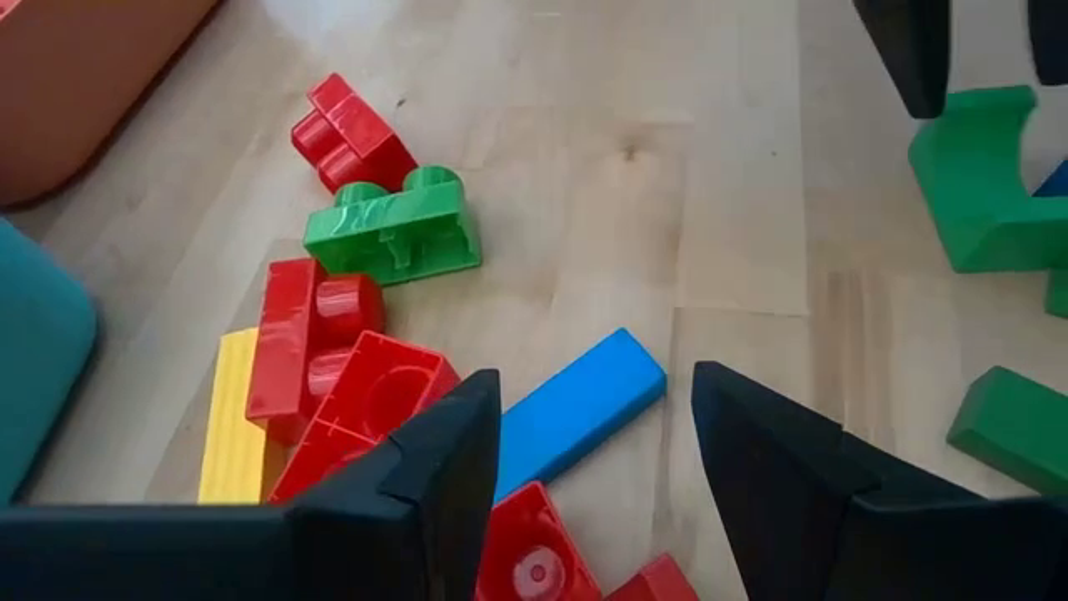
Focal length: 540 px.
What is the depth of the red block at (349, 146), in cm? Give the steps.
True size ≈ 3.7 cm
Edge pixels: (320, 175), (380, 117)
Size in pixels = √((380 - 320)² + (175 - 117)²) = 83 px
Distance from the camera = focal length · true size / size in pixels = 540 · 3.7 / 83 = 24.1 cm
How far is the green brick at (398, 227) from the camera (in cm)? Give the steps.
True size ≈ 6.4 cm
Edge pixels: (306, 247), (468, 212)
Size in pixels = √((468 - 306)² + (247 - 212)²) = 166 px
Distance from the camera = focal length · true size / size in pixels = 540 · 6.4 / 166 = 20.8 cm
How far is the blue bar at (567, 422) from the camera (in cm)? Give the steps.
True size ≈ 2.6 cm
Edge pixels: (540, 385), (589, 451)
Size in pixels = √((589 - 540)² + (451 - 385)²) = 82 px
Distance from the camera = focal length · true size / size in pixels = 540 · 2.6 / 82 = 17.1 cm
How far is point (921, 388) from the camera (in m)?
0.173
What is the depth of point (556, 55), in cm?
28.6
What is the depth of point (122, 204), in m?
0.287
